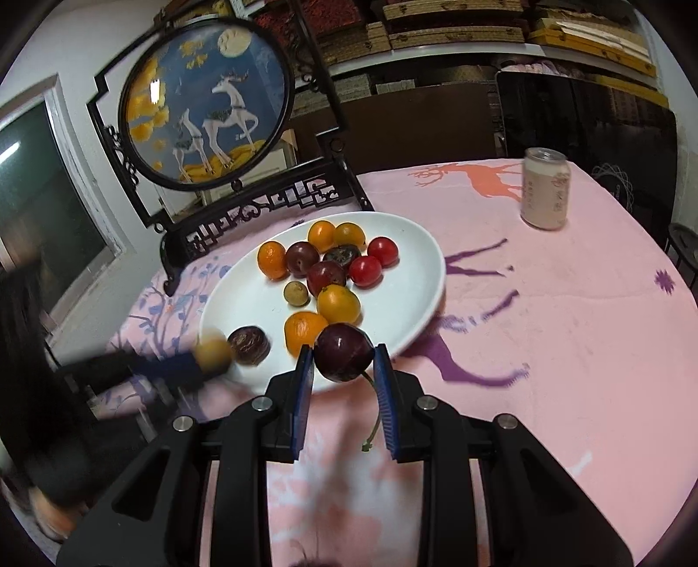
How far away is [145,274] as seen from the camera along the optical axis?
106.8 centimetres

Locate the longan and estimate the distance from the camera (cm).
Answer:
(213, 353), 14.4 cm

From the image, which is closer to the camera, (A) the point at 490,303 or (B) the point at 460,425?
(B) the point at 460,425

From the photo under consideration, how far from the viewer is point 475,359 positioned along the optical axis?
180mm

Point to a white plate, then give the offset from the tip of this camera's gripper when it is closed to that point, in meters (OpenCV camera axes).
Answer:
[406,236], offset (0.066, -0.091, 0.159)

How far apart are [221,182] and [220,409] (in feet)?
1.134

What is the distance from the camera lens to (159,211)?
39.5 centimetres

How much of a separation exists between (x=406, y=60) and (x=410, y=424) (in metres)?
1.184

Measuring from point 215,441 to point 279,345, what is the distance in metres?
0.180

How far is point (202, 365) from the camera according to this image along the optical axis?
5.29 inches

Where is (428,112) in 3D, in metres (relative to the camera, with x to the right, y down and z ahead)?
(0.316, -0.659, 0.835)

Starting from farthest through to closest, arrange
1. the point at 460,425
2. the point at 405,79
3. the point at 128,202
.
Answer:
1. the point at 128,202
2. the point at 405,79
3. the point at 460,425

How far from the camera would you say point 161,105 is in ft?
0.918

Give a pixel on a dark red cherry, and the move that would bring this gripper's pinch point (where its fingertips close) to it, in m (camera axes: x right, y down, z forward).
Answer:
[343, 352], offset (-0.002, -0.006, -0.012)

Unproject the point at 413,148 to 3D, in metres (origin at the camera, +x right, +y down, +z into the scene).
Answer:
(0.270, -0.544, 0.951)

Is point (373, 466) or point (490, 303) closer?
point (373, 466)

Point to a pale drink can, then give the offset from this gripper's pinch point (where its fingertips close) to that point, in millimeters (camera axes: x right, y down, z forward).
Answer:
(545, 194), offset (226, -139, 100)

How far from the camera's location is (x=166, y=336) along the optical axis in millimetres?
321

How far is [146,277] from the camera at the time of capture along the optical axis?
1077 mm

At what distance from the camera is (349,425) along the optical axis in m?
0.173

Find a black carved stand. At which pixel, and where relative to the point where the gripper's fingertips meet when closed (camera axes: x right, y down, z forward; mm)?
[205,109], offset (-219, -310, 181)

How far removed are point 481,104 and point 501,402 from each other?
1033 millimetres
